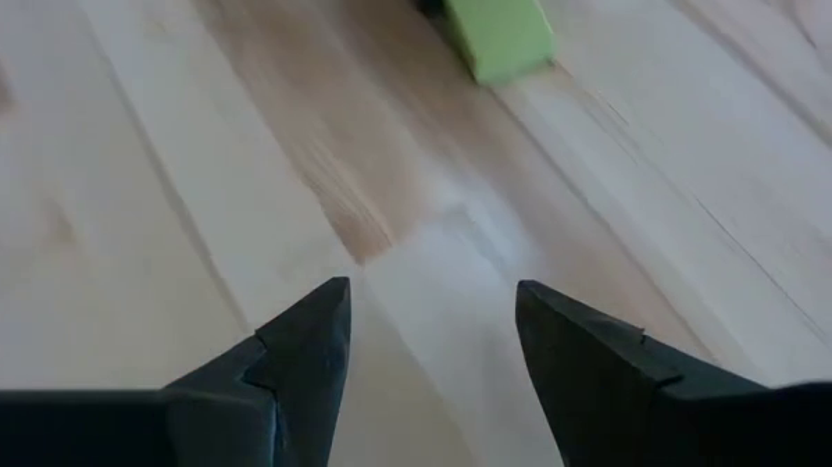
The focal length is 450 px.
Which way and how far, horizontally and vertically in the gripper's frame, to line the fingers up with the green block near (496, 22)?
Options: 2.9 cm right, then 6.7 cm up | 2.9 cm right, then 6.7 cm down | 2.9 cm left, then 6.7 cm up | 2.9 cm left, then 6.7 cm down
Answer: 2.9 cm right, then 6.7 cm up
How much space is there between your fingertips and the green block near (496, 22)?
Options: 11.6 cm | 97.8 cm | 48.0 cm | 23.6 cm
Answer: 11.6 cm
